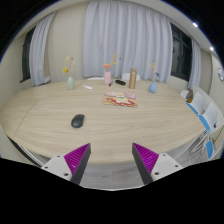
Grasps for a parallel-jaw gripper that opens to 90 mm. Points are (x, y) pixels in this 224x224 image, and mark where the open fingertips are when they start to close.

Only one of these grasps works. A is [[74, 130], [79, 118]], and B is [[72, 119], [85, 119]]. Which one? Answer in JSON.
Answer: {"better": "B", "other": "finger_hits_object"}

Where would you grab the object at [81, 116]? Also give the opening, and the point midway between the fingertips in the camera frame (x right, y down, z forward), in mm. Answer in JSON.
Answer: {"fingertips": [[70, 122], [84, 126]], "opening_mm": 88, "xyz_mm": [-184, 67, 429]}

